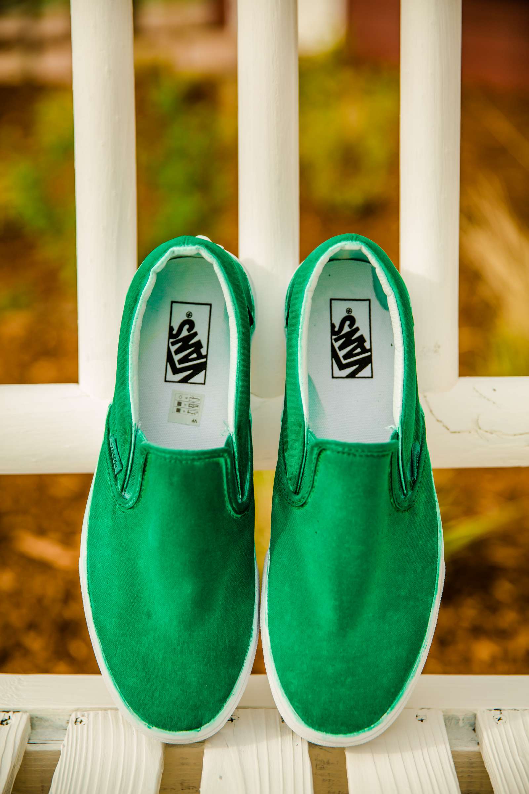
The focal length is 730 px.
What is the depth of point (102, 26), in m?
0.438
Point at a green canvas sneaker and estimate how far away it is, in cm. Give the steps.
Position in the image: (348, 504)
Edges: (344, 742), (352, 234)
Size in pixels = sqrt((352 - 344)**2 + (742 - 234)**2) = 508 px
Actual size ~ 27.9 cm
Distance from the camera = focal length * actual size / size in pixels = 730 * 27.9 / 508 = 40.1 cm
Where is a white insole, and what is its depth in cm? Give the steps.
Position in the image: (184, 358)
Edges: (182, 449), (187, 256)
Size in pixels = sqrt((187 - 182)**2 + (449 - 256)**2) = 193 px
Actual size ~ 12.0 cm
Distance from the camera = focal length * actual size / size in pixels = 730 * 12.0 / 193 = 45.4 cm
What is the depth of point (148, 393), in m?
0.454
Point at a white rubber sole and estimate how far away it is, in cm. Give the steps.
Position in the image: (115, 690)
Edges: (79, 556), (220, 728)
Size in pixels = sqrt((220 - 79)**2 + (728 - 556)**2) = 222 px
Actual size ~ 11.5 cm
Distance from the camera = focal length * actual size / size in pixels = 730 * 11.5 / 222 = 37.8 cm
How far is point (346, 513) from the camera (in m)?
0.383
